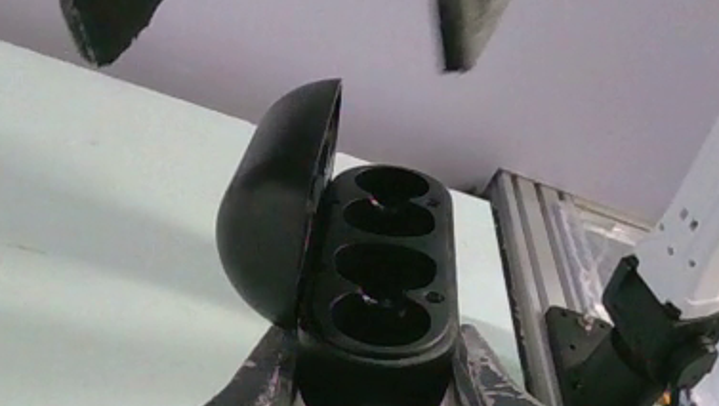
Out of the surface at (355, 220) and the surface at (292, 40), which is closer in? The surface at (355, 220).
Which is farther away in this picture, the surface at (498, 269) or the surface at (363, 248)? The surface at (498, 269).
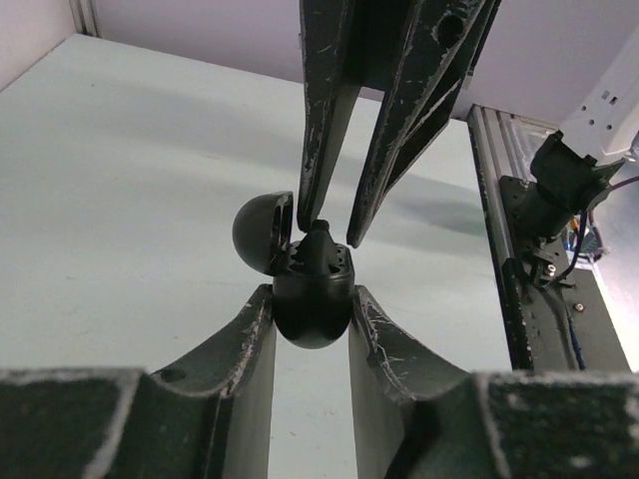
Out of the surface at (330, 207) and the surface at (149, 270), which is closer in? The surface at (149, 270).
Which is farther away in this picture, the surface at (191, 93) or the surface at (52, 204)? The surface at (191, 93).
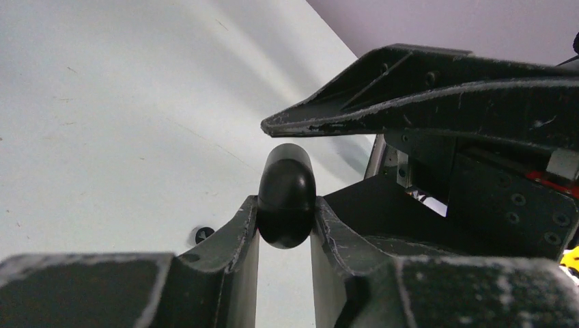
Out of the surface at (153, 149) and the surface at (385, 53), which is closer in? The surface at (385, 53).
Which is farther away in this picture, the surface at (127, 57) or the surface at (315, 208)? The surface at (127, 57).
